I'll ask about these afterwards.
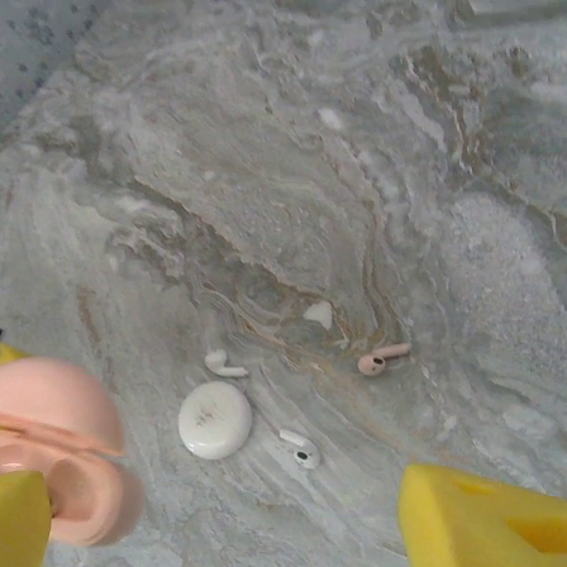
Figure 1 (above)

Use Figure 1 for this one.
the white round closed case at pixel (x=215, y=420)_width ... 0.050 meters
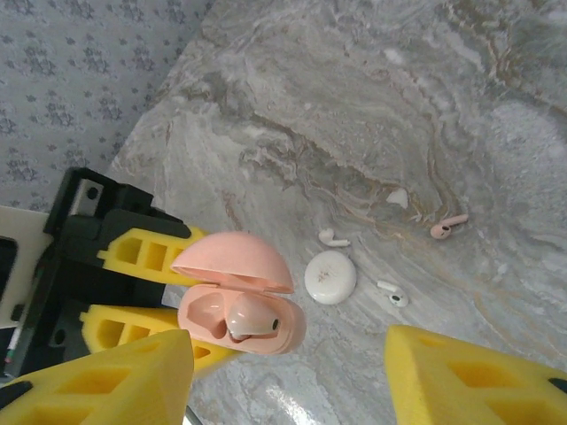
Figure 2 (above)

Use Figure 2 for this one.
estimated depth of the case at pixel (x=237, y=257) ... 0.114 meters
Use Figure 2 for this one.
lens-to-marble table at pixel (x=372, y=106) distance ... 0.385 meters
